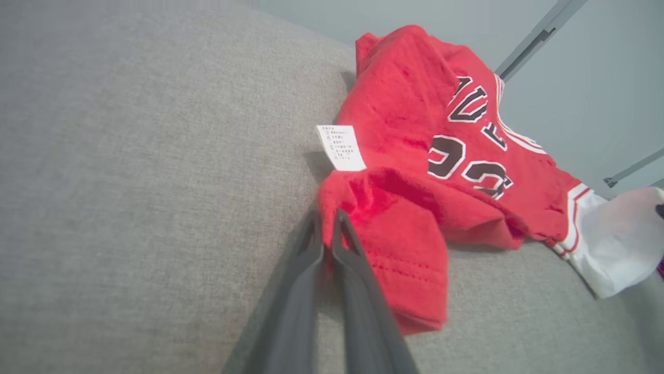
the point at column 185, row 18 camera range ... 20.3 centimetres.
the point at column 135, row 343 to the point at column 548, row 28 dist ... 91.1 centimetres.
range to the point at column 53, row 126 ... 10.9 centimetres.
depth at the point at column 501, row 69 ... 68.8 centimetres.
